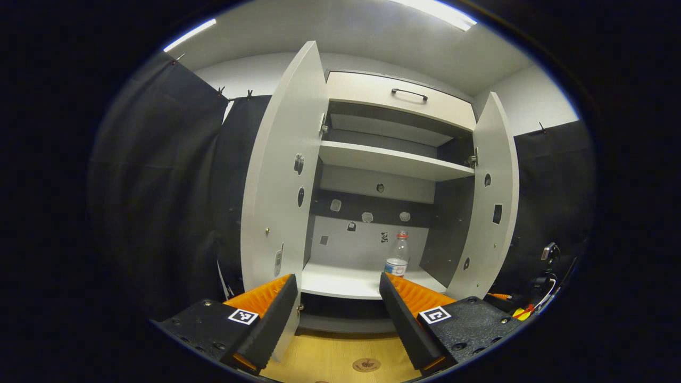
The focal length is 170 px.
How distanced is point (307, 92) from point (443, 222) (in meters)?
0.665

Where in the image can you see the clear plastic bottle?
[398, 256]

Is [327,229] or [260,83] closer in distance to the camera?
[327,229]

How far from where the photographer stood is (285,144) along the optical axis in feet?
0.687

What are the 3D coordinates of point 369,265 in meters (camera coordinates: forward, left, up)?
(0.691, -0.133, -0.355)

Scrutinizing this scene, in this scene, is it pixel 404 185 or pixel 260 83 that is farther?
pixel 260 83

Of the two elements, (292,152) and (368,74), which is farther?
(368,74)

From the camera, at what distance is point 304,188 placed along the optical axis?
1.116 ft

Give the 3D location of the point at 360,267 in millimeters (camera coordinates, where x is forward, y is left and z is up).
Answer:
(657, -88, -347)

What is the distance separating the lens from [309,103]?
271 millimetres

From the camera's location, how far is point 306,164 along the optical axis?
1.078 ft

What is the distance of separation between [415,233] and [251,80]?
1.581 m

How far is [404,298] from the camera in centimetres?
9.3

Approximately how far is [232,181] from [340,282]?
0.812 metres

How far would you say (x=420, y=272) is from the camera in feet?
2.026

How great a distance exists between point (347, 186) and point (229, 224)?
0.702 meters

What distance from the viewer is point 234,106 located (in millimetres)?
842

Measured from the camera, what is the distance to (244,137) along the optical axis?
2.805 feet
